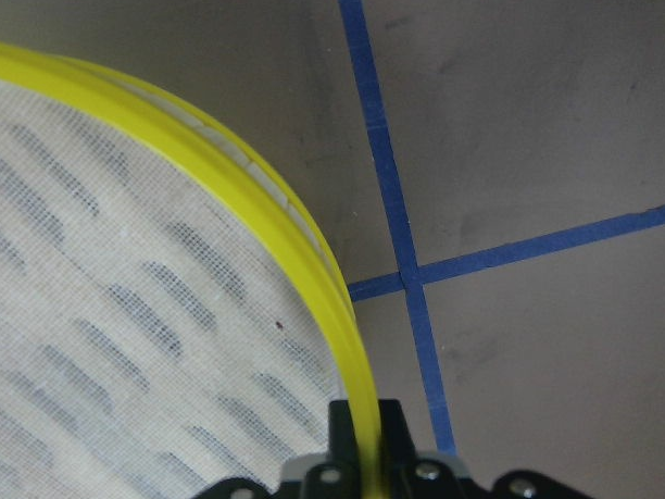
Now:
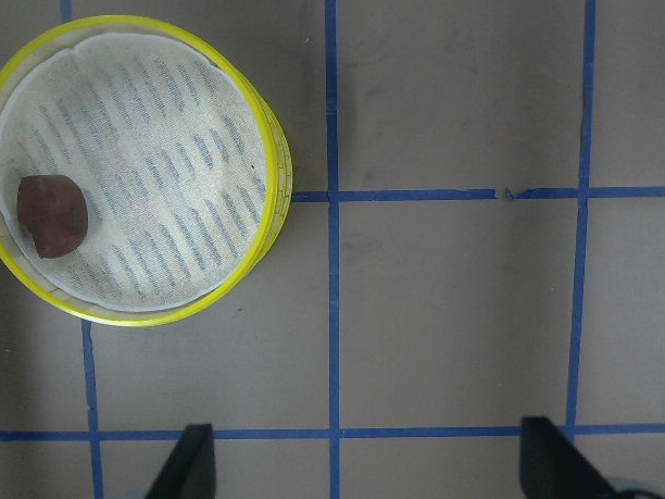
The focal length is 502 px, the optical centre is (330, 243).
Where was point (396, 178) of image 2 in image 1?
[519, 219]
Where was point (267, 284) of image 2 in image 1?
hidden
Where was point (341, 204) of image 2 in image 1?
[428, 289]
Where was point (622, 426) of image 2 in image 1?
out of view
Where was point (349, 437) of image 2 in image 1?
out of view
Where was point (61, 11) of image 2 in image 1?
out of view
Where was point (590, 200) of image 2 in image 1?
out of view
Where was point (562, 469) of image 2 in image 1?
on the gripper
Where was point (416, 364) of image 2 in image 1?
out of view
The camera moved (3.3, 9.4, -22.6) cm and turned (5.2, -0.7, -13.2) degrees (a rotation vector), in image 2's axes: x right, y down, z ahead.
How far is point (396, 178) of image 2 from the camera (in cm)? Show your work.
Match in image 1: (519, 219)
Lens distortion: small
With the camera's turn undone = (519, 219) rotated by (-5.2, 0.7, 13.2) degrees = (522, 309)
Shift in y = 309 − 178 = 131 px
Pixels from centre = 309 − 243 = 66 px
Depth = (focal length × move down − pixels from centre × move ahead) / shift = (502 × 9.4 − 66 × (-22.6)) / 131 = (4718.8 − (-1491.6)) / 131 = 6210.4 / 131 = 47.4 cm
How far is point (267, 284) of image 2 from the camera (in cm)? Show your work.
Match in image 1: hidden, so can't triangulate
Depth by eye ≈ 49.0 cm
